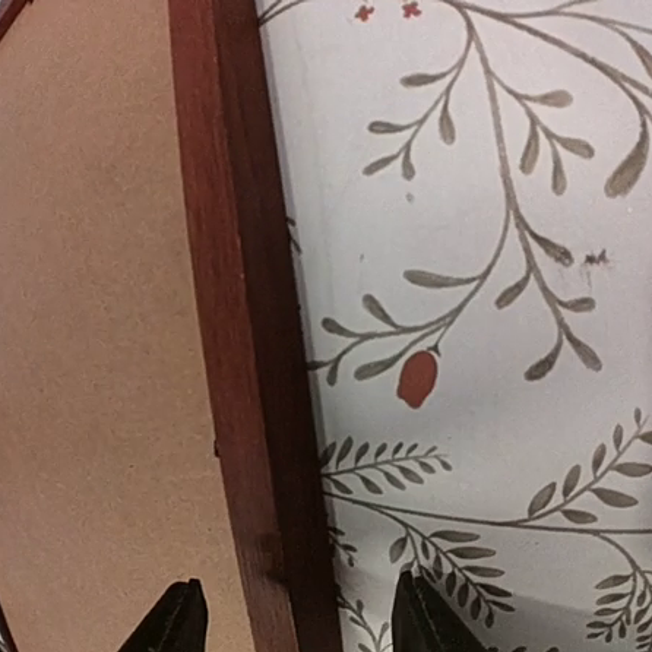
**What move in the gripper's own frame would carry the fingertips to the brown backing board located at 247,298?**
left 0.9 centimetres; up 5.5 centimetres; forward 2.9 centimetres

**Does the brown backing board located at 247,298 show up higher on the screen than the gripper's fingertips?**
yes

